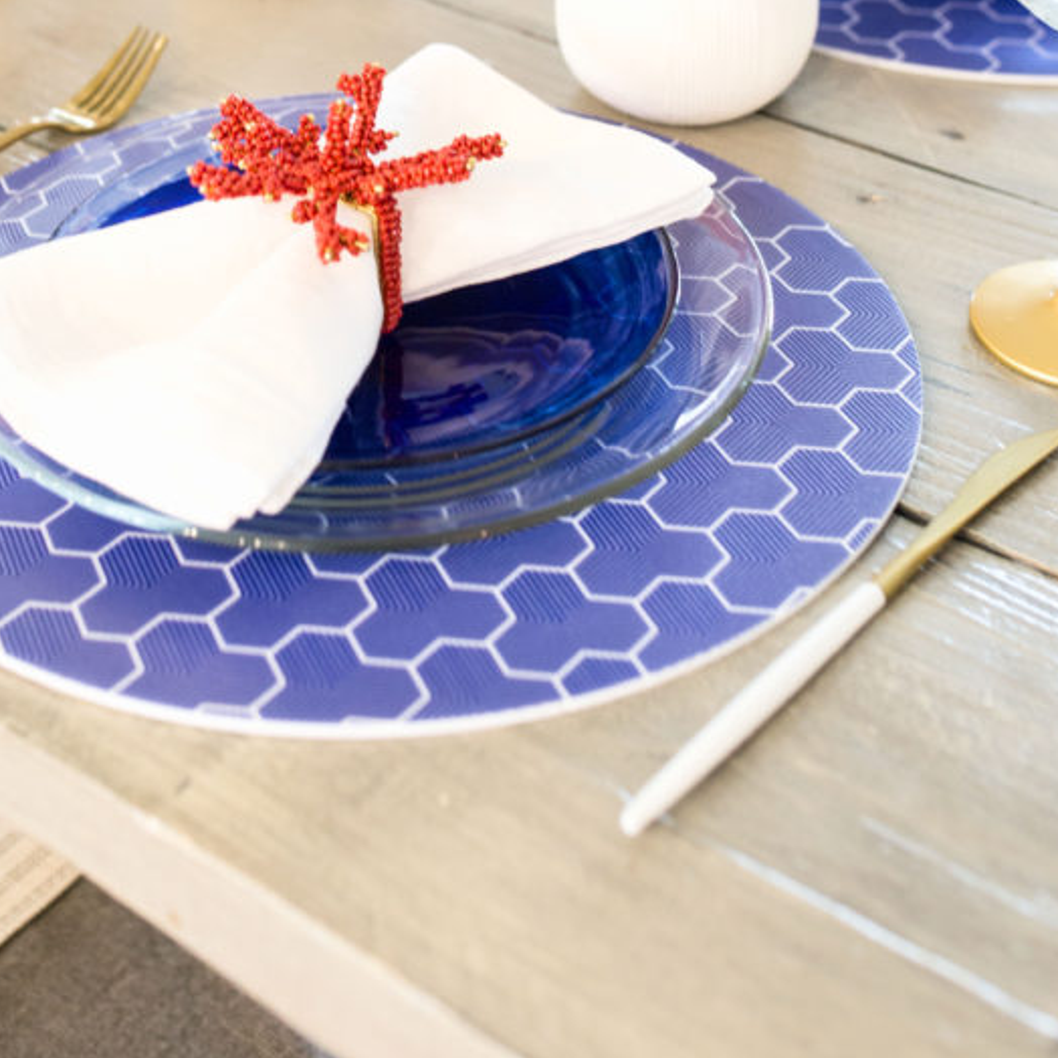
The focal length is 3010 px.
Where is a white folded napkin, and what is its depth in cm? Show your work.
Position in the image: (267, 315)
Opposite edges: (7, 416), (653, 136)
Apparent size = sqrt((653 - 7)**2 + (416 - 136)**2) = 704 px
Physical size ~ 23.5 cm
Depth = focal length * physical size / apparent size = 3010 * 23.5 / 704 = 100.5 cm
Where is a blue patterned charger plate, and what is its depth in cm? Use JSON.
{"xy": [378, 604], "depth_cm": 93.1}
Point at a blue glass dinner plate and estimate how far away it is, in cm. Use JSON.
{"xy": [449, 370], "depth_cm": 101.9}
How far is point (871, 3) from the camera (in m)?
1.31
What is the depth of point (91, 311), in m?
1.01
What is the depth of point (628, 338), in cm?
102.9
